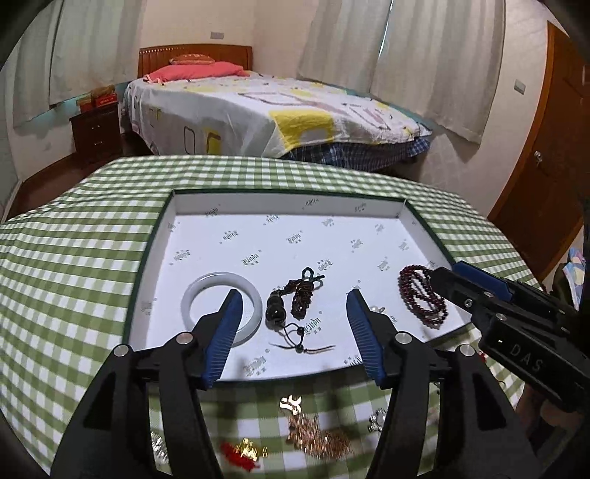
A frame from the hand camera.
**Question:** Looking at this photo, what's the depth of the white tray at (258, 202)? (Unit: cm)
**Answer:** 27.4

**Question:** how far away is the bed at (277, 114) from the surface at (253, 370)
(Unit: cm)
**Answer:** 48.9

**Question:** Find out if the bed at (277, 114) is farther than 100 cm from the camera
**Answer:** nope

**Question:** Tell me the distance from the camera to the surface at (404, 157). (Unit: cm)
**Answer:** 122.0

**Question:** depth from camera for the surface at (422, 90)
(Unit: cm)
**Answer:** 114.9

